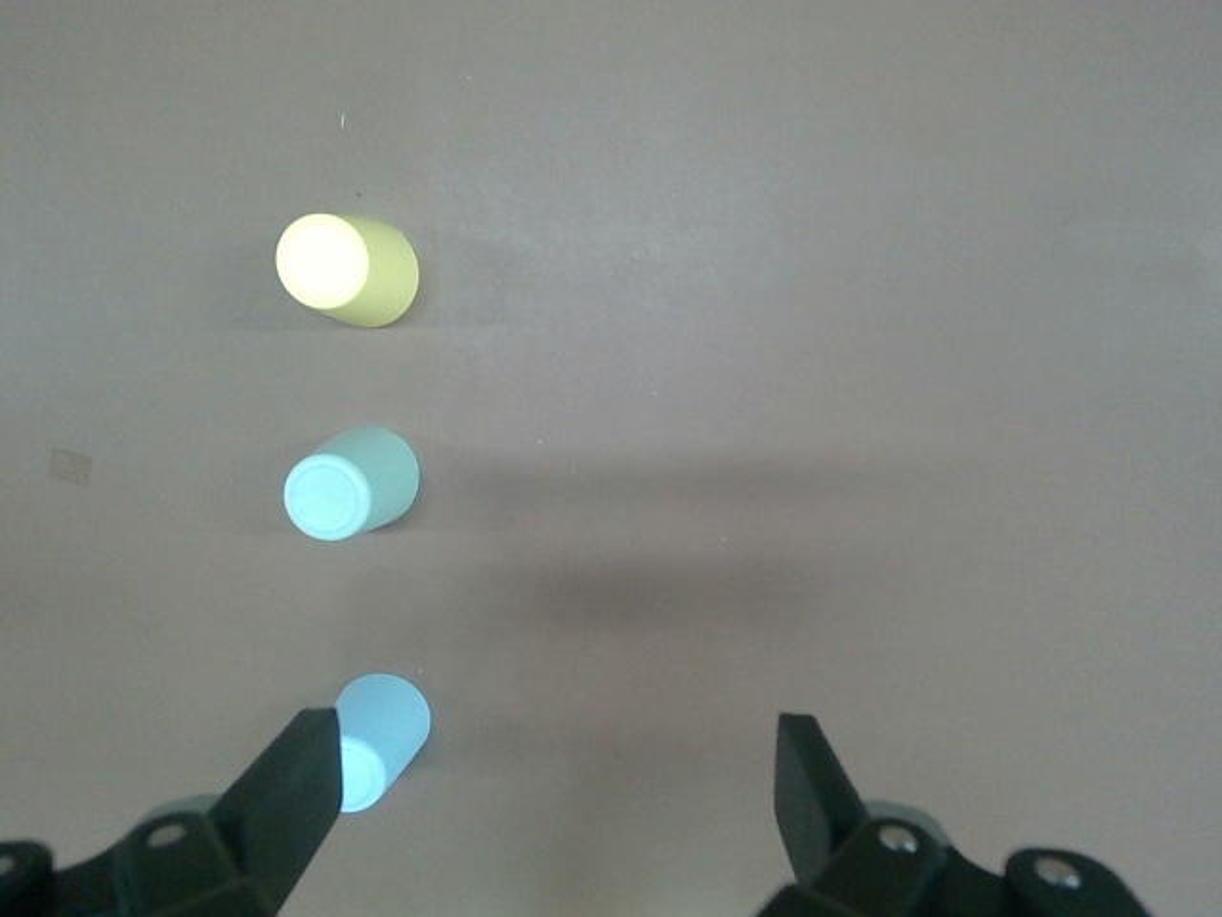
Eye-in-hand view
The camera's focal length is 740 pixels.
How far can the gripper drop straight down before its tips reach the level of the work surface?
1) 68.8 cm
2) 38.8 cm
2) 38.8 cm
